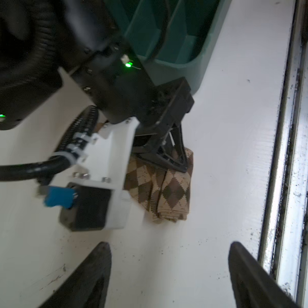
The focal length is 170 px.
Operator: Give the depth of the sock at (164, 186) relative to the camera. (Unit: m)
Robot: 0.217
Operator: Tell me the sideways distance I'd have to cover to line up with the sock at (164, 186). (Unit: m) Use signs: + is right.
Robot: -0.005
